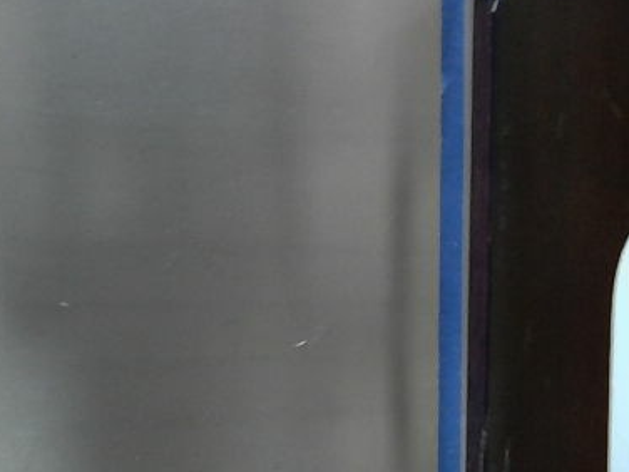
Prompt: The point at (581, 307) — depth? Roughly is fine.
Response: Looks like 23 centimeters.

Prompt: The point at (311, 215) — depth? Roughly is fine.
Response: Looks like 28 centimeters.

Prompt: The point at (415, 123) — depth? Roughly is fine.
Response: Looks like 29 centimeters.

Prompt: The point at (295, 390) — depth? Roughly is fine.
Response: Looks like 27 centimeters.

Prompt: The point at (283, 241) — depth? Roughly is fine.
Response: Looks like 27 centimeters.

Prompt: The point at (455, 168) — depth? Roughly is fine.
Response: Looks like 29 centimeters.

